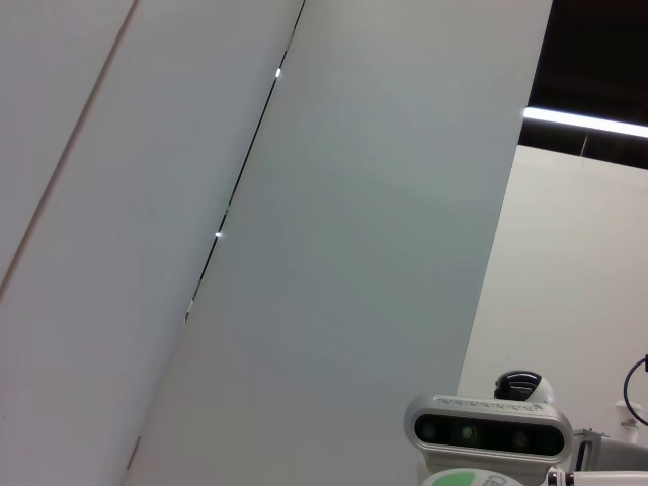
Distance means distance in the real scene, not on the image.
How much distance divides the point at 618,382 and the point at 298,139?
2263mm

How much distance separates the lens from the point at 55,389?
625mm

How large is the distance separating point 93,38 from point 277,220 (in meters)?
0.441

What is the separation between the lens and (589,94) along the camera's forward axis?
153.86 inches

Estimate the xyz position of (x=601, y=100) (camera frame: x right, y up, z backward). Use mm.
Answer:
(1785, 911, -3907)

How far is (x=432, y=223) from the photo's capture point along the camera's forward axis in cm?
89.3

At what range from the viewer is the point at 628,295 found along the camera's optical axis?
9.159 ft

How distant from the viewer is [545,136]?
3938 mm

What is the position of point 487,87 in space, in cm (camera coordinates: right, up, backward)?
(25.8, 24.1, -94.2)

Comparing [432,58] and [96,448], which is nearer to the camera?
[96,448]

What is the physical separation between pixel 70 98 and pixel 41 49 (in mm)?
56

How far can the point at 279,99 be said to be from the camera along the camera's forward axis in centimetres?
99.6

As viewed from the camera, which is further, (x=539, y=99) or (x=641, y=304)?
(x=539, y=99)

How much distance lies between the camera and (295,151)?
3.168ft

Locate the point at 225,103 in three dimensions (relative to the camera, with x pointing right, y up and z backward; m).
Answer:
(-0.125, 0.193, -0.841)

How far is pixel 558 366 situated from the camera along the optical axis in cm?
271.3

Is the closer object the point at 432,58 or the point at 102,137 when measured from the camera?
the point at 102,137

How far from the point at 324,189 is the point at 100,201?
39.7cm

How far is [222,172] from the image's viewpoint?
0.892 meters

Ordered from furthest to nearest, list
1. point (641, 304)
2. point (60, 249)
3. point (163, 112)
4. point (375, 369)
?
point (641, 304) → point (375, 369) → point (163, 112) → point (60, 249)

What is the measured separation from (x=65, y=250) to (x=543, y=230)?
107.69 inches

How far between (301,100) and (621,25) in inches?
124.98

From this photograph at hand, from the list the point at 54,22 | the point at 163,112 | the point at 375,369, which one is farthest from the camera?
the point at 375,369
